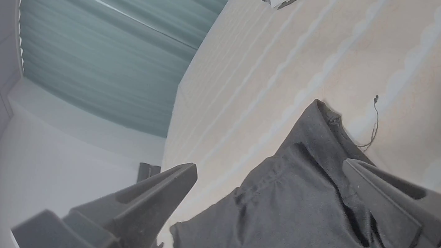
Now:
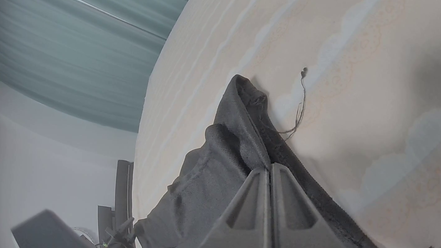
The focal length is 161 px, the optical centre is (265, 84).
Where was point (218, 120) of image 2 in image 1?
[295, 138]
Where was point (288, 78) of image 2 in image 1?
[361, 102]
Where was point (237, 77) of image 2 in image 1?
[317, 101]
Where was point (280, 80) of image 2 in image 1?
[354, 103]
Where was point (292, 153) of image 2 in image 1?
[370, 161]
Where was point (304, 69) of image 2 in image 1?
[376, 96]
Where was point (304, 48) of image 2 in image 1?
[374, 79]
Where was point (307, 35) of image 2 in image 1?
[375, 68]
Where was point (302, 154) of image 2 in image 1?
[377, 162]
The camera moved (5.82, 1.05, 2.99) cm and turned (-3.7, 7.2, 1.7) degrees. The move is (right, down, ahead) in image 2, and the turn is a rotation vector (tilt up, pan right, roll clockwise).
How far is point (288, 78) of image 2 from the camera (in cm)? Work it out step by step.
Match in image 1: (361, 102)
Lens distortion: too large to triangulate
Depth: about 12.4 cm
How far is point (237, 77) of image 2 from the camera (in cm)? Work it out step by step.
Match in image 1: (317, 101)
Lens distortion: small
With the camera's turn undone = (317, 101) rotated by (3.7, -7.2, -1.7) degrees = (296, 89)
Shift in x = 296 - 237 = 59 px
Pixels from centre = 296 - 265 = 31 px
Depth = (focal length * move right - pixels from centre * move ahead) / shift = (161 * 5.82 - 31 * 2.99) / 59 = (937.02 - 92.69) / 59 = 844.33 / 59 = 14.3 cm
